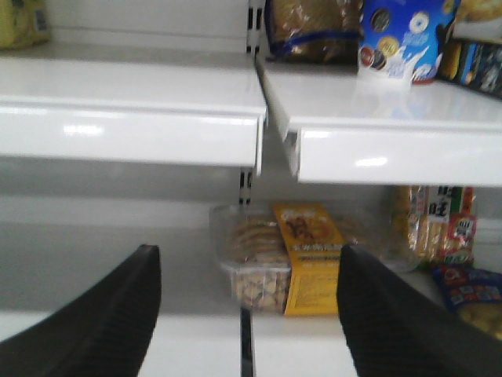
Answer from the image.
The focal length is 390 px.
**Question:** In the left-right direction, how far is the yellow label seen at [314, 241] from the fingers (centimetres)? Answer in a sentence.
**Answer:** The horizontal offset in the image from the tool tip to the yellow label seen at [314, 241] is 8.0 centimetres right.

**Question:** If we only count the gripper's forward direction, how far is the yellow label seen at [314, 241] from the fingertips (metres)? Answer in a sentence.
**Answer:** In the gripper's forward direction, the gap from the tips to the yellow label seen at [314, 241] measures 0.301 metres.

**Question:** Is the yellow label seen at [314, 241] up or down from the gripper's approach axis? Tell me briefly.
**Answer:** Shift down.

